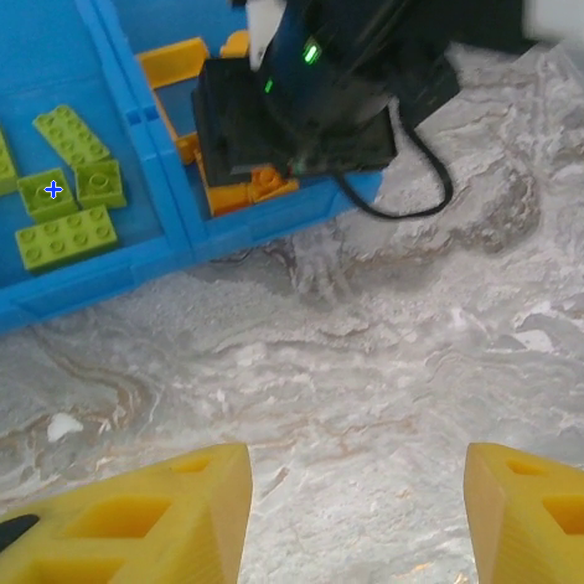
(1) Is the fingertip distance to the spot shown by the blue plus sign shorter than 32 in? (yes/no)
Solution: yes
